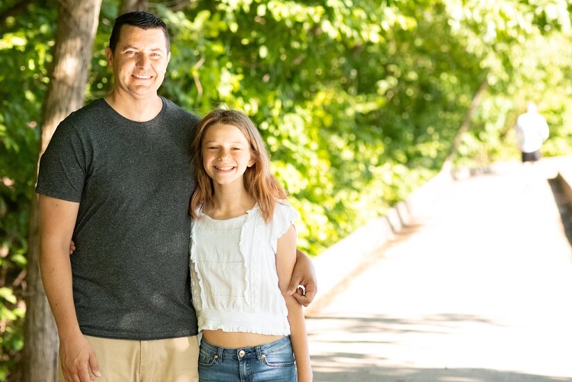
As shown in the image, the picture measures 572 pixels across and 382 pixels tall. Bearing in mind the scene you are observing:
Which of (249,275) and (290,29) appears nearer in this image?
(249,275)

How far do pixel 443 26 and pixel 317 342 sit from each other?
1605cm

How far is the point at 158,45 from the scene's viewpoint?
3.03 m

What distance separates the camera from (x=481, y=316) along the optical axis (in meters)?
8.26

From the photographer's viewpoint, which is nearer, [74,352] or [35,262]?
[74,352]

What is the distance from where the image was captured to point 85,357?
113 inches

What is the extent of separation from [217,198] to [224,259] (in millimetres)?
237

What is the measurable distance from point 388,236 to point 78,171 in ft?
36.7

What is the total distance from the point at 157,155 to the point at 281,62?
27.4 feet

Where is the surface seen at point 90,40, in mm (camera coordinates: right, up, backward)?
(-1260, 970, -5667)

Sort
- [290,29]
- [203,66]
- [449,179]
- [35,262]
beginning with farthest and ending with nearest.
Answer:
[449,179] > [290,29] > [203,66] > [35,262]

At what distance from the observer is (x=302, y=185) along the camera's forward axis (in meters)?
10.0

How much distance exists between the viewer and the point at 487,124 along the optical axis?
31.1 metres

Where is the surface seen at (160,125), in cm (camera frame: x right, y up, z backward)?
(-44, 23, -309)

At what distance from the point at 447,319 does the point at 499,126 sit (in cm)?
2420

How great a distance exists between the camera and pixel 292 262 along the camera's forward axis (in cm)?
314

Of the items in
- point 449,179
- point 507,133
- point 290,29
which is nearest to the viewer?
point 290,29

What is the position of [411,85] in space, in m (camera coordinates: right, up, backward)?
(3.66, 3.09, -25.66)

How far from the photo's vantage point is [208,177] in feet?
10.3

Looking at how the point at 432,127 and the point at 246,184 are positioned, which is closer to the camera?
the point at 246,184

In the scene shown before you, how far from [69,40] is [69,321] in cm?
317

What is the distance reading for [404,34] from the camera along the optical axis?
20.9 metres

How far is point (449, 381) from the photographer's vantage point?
620 cm
